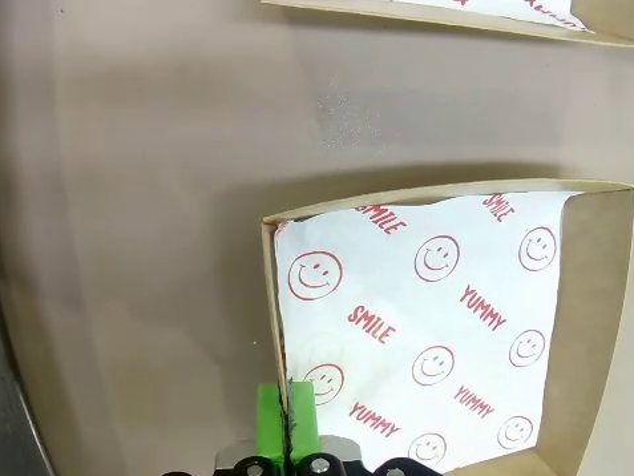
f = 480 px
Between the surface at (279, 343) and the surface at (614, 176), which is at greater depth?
surface at (614, 176)
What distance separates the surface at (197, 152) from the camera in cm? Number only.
14.7
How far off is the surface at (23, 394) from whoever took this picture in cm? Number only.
15.4
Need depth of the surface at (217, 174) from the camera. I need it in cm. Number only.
15.0
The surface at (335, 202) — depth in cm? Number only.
13.9
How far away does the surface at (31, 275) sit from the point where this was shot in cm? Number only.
14.6
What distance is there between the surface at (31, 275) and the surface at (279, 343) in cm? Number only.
9.0
